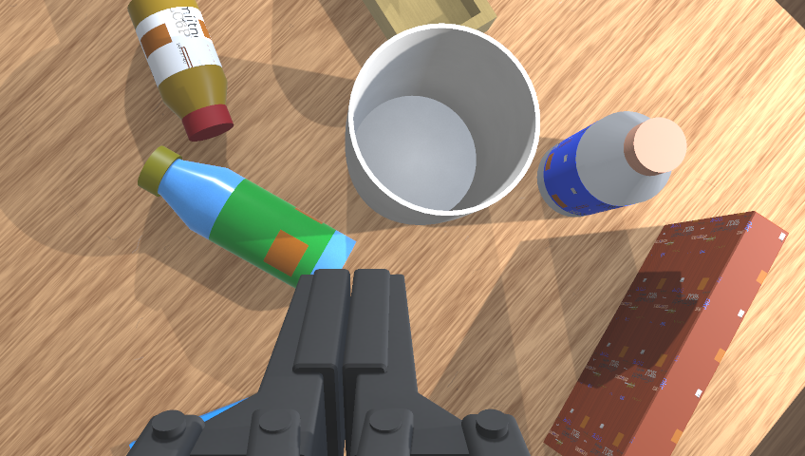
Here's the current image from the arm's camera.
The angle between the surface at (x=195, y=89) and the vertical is 65 degrees.
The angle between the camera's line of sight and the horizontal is 82 degrees.
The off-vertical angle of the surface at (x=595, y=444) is 0 degrees.
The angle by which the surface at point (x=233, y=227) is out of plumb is 68 degrees.
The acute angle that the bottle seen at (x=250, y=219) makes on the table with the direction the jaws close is 29 degrees.
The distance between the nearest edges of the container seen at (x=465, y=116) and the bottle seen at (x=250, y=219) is 2.4 cm.
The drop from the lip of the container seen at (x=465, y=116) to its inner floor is 12.3 cm.
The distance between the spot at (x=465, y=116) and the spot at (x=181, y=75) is 18.8 cm.
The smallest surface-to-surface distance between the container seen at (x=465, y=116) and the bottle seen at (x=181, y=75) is 7.4 cm.
